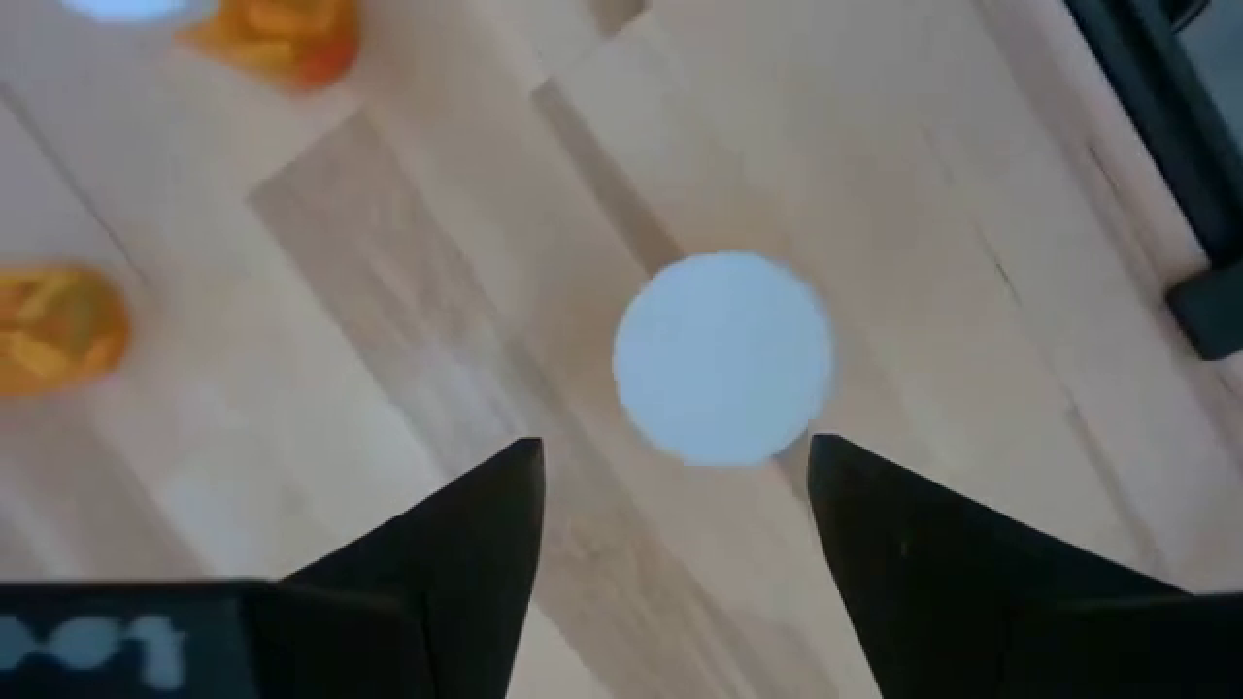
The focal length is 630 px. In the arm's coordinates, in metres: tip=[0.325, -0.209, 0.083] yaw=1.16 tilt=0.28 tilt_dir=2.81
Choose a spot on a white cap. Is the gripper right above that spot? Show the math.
White cap: at (723, 360)
Spot straight below the gripper: (677, 437)
Gap right in the image ≈ 0.009 m
Gap up in the image ≈ 0.017 m
Image right, in the arm's axes = (cos(yaw), sin(yaw)) = (cos(1.16), sin(1.16)) = (0.399, 0.917)
Image up, in the arm's axes = (-sin(yaw), cos(yaw)) = (-0.917, 0.399)
Move = gap right × image right + gap up × image up = 0.009 × (0.399, 0.917) + 0.017 × (-0.917, 0.399) = (-0.012, 0.015) m
Goal = tip + move = (0.325, -0.209) + (-0.012, 0.015) = (0.313, -0.194) m
Length of the move = √((-0.012)² + 0.015²) = 0.019 m
Lined up (within 0.02 m)? 0.019 < 0.02, so yes
